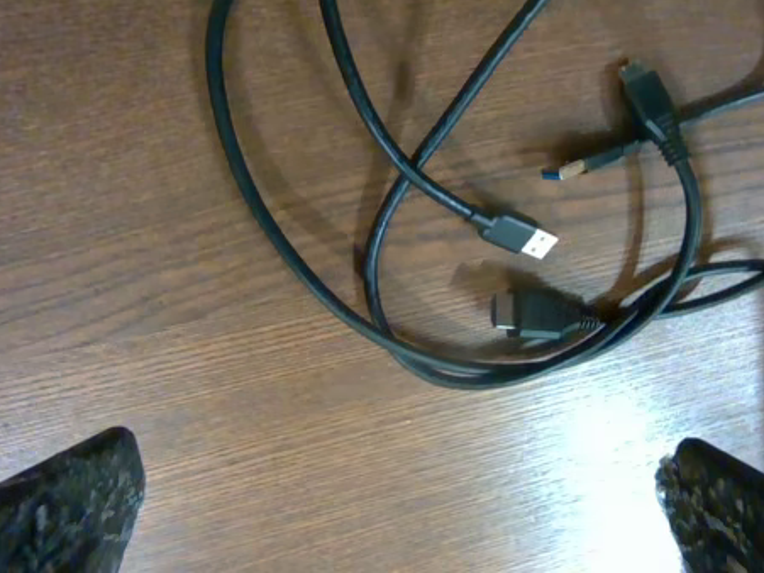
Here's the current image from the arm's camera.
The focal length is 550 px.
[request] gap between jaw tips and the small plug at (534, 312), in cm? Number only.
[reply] 13.7
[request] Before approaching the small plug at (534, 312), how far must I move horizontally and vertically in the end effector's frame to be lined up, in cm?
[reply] right by 4.8 / down by 4.1
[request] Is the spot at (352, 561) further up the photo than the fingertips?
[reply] no
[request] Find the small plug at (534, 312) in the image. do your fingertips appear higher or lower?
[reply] lower
